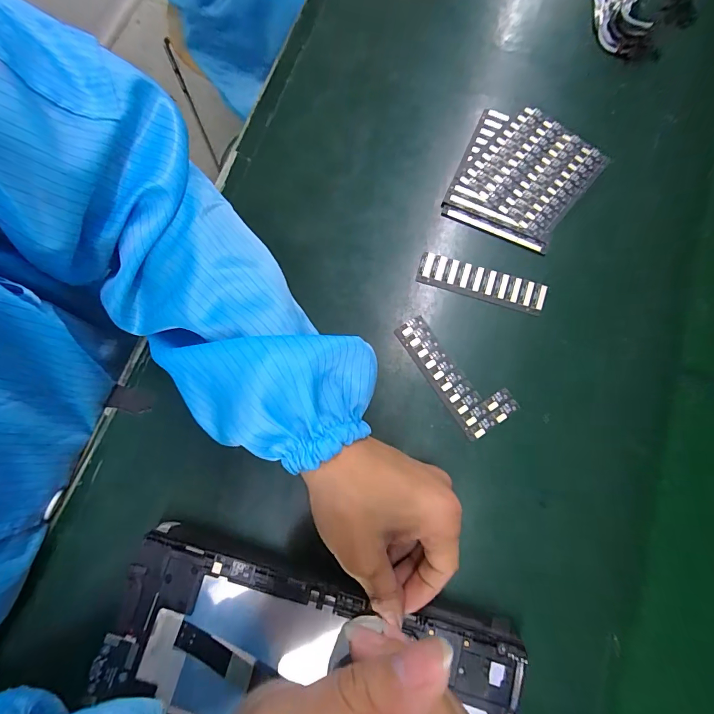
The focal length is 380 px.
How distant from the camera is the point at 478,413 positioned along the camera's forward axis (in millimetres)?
281

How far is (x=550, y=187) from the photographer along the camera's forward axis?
31.7 cm

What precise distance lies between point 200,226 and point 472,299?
201 millimetres

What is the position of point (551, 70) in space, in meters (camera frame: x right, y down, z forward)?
(0.177, -0.261, 0.348)

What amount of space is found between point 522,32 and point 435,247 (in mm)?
258

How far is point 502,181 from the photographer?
0.318 metres

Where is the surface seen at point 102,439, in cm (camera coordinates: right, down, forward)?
(-18.2, 5.9, 27.4)

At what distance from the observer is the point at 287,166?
0.326 metres

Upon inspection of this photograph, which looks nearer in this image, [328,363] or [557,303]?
[328,363]

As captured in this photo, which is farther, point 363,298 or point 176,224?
point 363,298

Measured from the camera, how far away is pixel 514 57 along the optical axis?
14.23 inches

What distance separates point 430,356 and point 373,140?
0.669 feet

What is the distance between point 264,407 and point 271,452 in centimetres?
2.8

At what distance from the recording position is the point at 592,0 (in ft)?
1.244

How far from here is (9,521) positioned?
0.710 ft

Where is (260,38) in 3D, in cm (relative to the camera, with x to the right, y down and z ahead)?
(-14.8, -49.1, 58.8)

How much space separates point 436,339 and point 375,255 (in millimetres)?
85

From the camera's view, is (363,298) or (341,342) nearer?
(341,342)

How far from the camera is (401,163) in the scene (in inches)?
13.10

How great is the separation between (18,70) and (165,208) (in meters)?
0.079

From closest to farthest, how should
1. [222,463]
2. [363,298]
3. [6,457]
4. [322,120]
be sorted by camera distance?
[6,457], [222,463], [363,298], [322,120]

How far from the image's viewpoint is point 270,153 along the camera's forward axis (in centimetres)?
32.9

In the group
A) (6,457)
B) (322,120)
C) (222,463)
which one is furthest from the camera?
(322,120)
